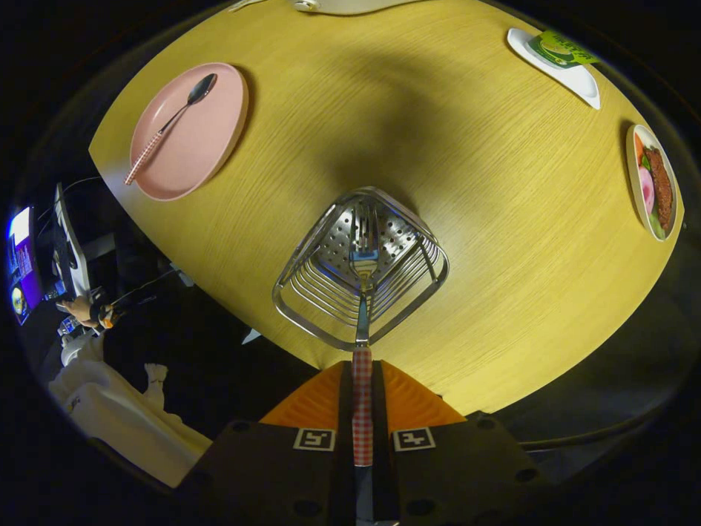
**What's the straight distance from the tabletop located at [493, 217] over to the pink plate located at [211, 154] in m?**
0.289 m

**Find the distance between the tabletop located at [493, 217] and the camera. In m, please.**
0.187 m

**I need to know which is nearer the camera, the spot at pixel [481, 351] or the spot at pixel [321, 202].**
The spot at pixel [321, 202]

